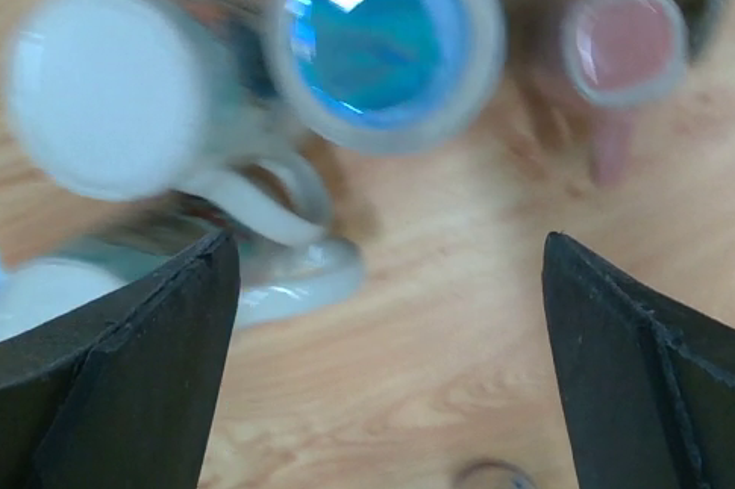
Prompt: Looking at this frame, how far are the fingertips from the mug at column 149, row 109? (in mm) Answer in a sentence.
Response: The mug at column 149, row 109 lies roughly 115 millimetres from the fingertips.

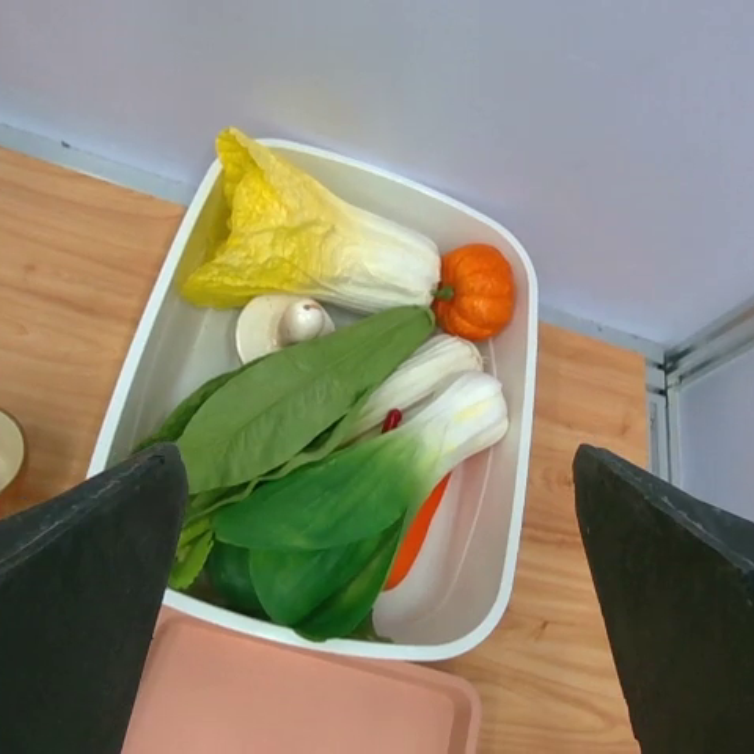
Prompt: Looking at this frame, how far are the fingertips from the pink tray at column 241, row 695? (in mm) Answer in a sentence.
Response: The pink tray at column 241, row 695 lies roughly 339 millimetres from the fingertips.

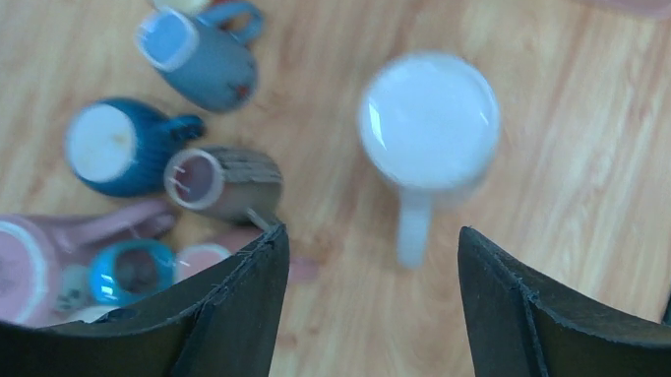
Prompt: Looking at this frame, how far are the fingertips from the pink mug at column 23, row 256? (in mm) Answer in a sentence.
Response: The pink mug at column 23, row 256 lies roughly 270 millimetres from the fingertips.

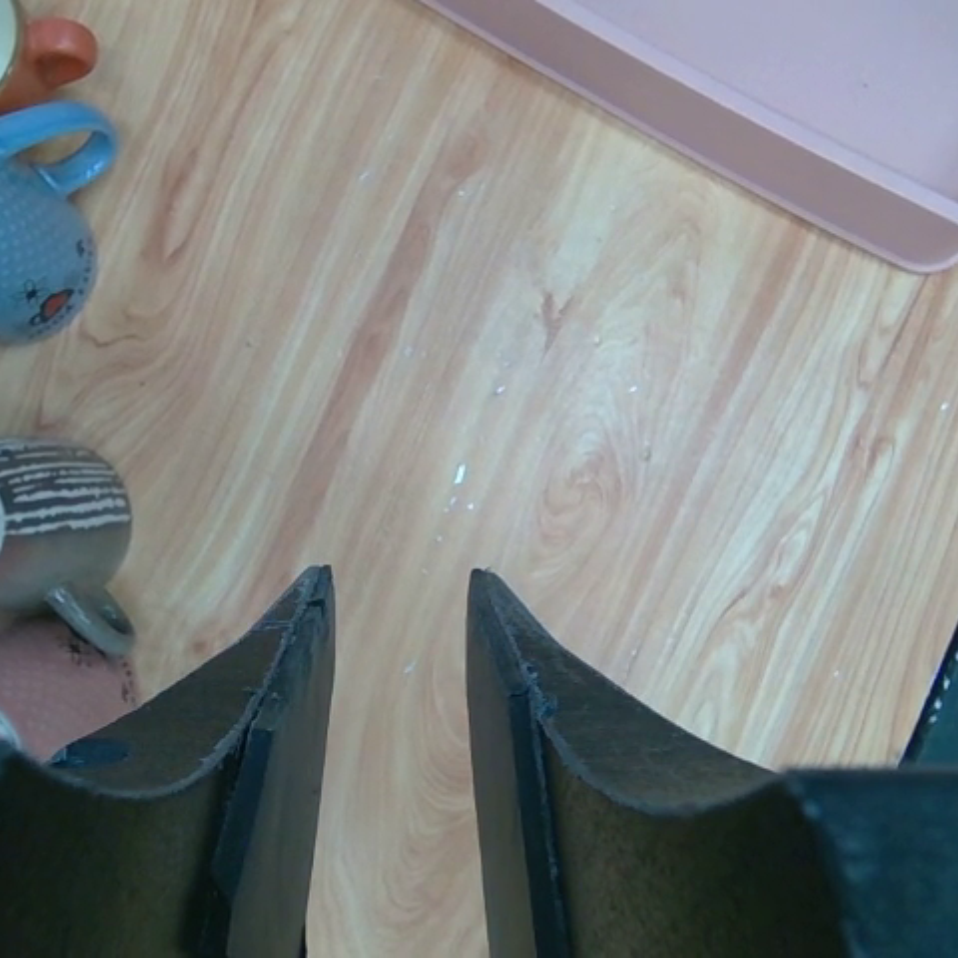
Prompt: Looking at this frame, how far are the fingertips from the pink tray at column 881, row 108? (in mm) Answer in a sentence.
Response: The pink tray at column 881, row 108 lies roughly 320 millimetres from the fingertips.

